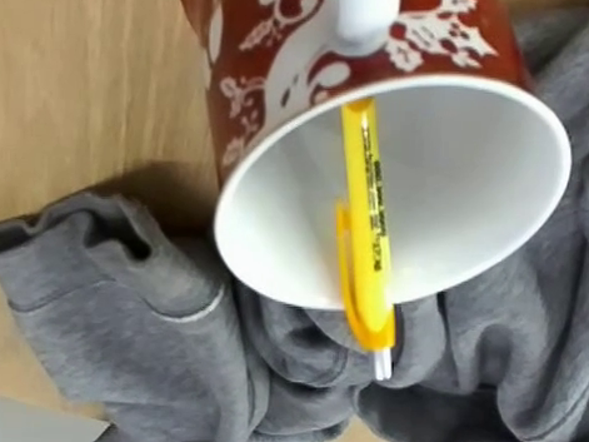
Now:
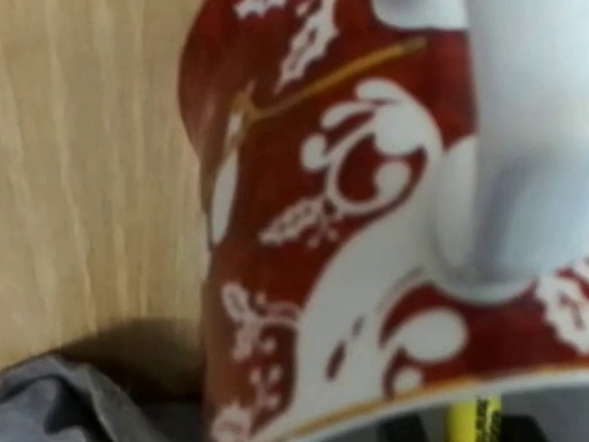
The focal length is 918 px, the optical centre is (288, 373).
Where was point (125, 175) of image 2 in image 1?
[165, 41]
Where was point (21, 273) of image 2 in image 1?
[79, 119]
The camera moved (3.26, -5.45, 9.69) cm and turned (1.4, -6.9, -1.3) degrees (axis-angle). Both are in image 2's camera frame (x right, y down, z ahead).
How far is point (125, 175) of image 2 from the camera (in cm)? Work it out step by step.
Same point in image 1: (165, 41)
Lens distortion: small
With the camera's turn undone = (165, 41) rotated by (-1.4, 6.9, 1.3) degrees = (284, 67)
Shift in x = 284 − 125 = 159 px
Pixels from centre = 284 − 288 = -4 px
Depth = (focal length × move right − pixels from centre × move ahead) ÷ shift = (918 × 3.26 − (-4) × 9.69) ÷ 159 = (2992.68 − (-38.76)) ÷ 159 = 3031.44 ÷ 159 = 19.1 cm
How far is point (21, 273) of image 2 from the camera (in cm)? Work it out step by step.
Same point in image 1: (79, 119)
Lens distortion: small
With the camera's turn undone = (79, 119) rotated by (-1.4, 6.9, 1.3) degrees = (199, 144)
Shift in x = 199 − 21 = 178 px
Pixels from centre = 199 − 288 = -89 px
Depth = (focal length × move right − pixels from centre × move ahead) ÷ shift = (918 × 3.26 − (-89) × 9.69) ÷ 178 = (2992.68 − (-862.41)) ÷ 178 = 3855.09 ÷ 178 = 21.7 cm
